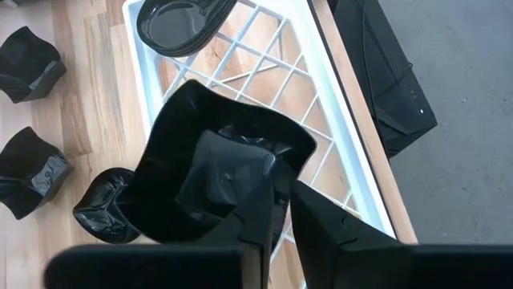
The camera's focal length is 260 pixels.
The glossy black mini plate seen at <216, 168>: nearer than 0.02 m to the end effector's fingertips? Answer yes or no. no
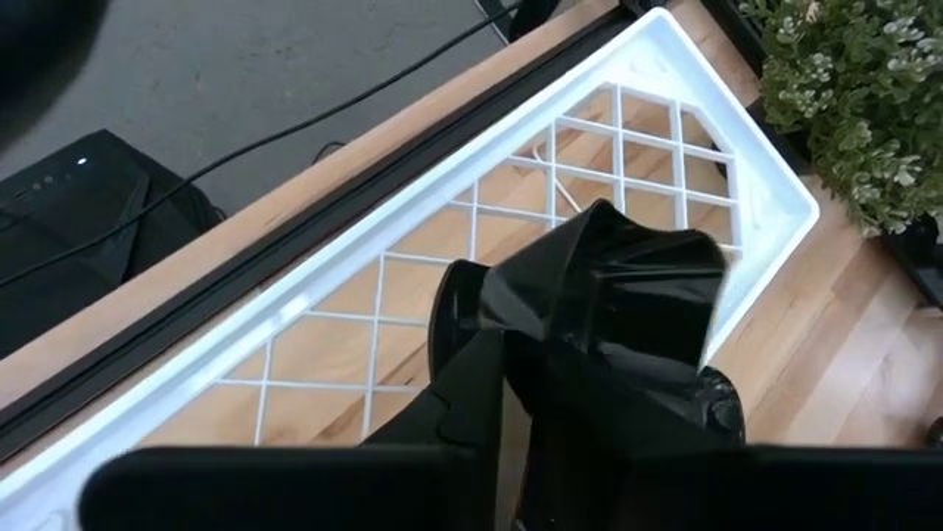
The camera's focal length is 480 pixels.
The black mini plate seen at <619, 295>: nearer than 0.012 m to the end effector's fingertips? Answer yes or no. no
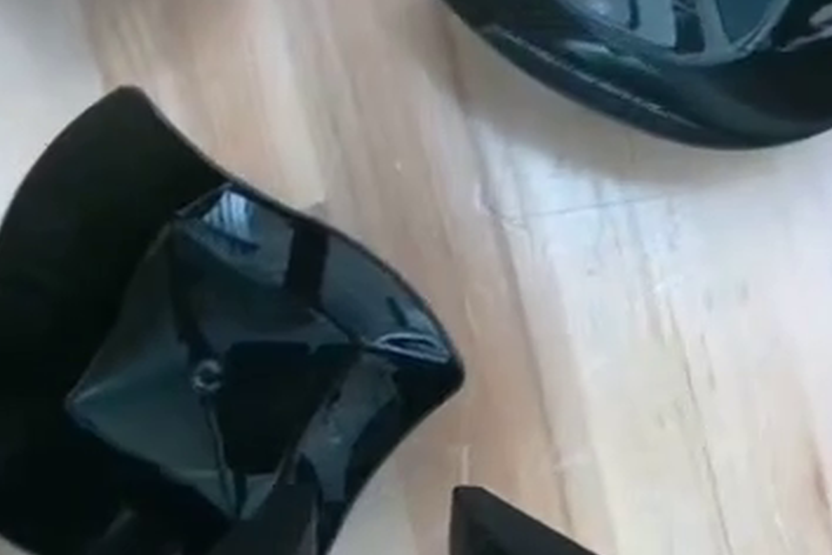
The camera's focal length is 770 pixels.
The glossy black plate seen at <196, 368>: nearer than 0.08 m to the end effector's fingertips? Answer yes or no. yes
